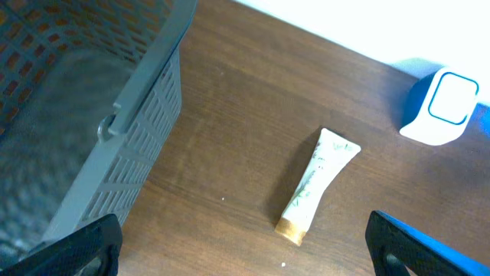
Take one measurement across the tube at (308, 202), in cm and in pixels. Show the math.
Physical span ≈ 20.7 cm
Edges: (290, 239), (342, 138)
Apparent span = sqrt((342 - 290)^2 + (239 - 138)^2) = 114 px
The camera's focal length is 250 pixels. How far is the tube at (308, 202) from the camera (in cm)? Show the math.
Depth = focal length * physical span / apparent span = 250 * 20.7 / 114 = 45.4 cm
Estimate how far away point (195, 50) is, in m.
0.507
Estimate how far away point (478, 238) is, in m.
0.471
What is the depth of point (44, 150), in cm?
42.4
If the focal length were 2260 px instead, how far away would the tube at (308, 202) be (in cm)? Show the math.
Depth = focal length * physical span / apparent span = 2260 * 20.7 / 114 = 410.4 cm
